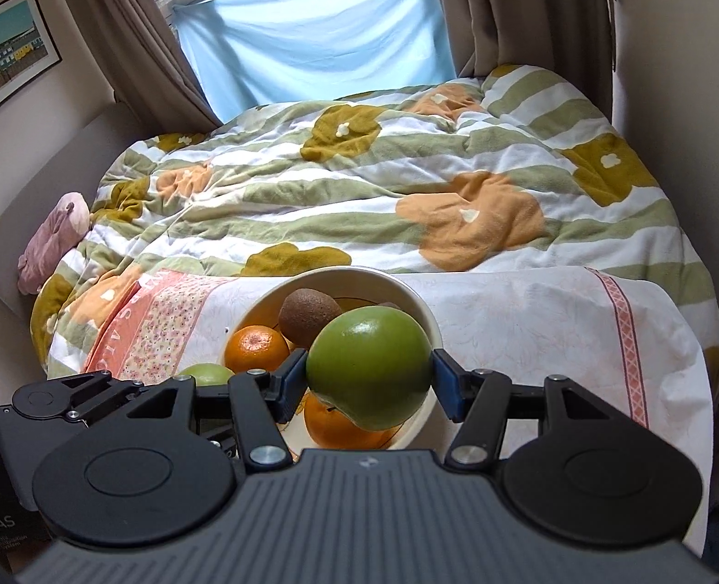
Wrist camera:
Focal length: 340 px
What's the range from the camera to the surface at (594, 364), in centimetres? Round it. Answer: 23 centimetres
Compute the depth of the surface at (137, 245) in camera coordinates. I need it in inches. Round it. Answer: 36 inches
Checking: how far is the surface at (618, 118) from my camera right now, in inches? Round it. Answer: 34 inches
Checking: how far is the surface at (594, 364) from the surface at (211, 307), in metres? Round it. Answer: 0.41 metres
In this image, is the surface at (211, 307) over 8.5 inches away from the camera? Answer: Yes
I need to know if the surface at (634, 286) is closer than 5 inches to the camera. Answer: No
